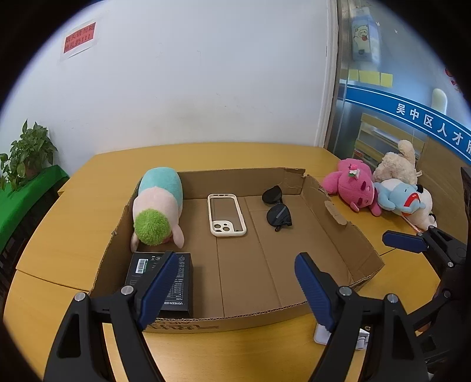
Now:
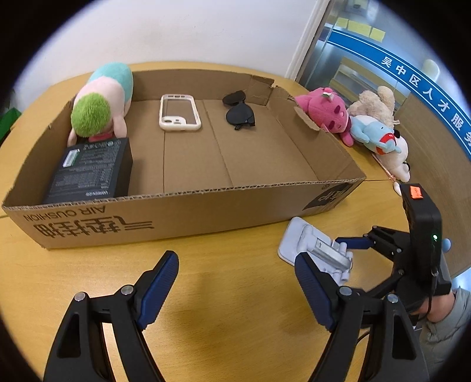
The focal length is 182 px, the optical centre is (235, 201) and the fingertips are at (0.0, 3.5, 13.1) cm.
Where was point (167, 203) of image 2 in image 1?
[233, 320]
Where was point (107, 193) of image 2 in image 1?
[183, 305]
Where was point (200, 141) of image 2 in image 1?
[247, 247]
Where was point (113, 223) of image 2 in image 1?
[190, 326]
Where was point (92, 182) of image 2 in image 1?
[167, 294]
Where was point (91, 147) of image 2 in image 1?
[158, 259]
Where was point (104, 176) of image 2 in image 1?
[177, 289]
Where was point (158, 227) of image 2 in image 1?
[222, 327]
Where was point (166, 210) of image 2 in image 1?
[230, 322]
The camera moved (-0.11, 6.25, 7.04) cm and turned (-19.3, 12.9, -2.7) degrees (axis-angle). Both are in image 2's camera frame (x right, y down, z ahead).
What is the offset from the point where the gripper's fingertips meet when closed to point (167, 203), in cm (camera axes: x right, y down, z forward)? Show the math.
In image 1: (233, 320)
Lens distortion: too large to triangulate
Depth by eye: about 11.7 cm
Right of the camera: about -4.6 cm
Down from the camera: about 0.1 cm
From the fingertips = (right, down, depth) - fingertips = (-4.6, 0.1, 11.7) - (0.0, 3.5, 13.1) = (-4.6, -3.4, -1.4) cm
Would closing now pinch that exact spot? no
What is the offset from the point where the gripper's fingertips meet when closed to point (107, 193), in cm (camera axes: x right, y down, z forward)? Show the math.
In image 1: (183, 305)
Lens distortion: too large to triangulate
Depth by eye: about 13.4 cm
Right of the camera: about -11.5 cm
Down from the camera: about -0.7 cm
From the fingertips = (right, down, depth) - fingertips = (-11.5, -0.7, 13.4) - (0.0, 3.5, 13.1) = (-11.5, -4.2, 0.3) cm
Would closing now pinch that exact spot? no
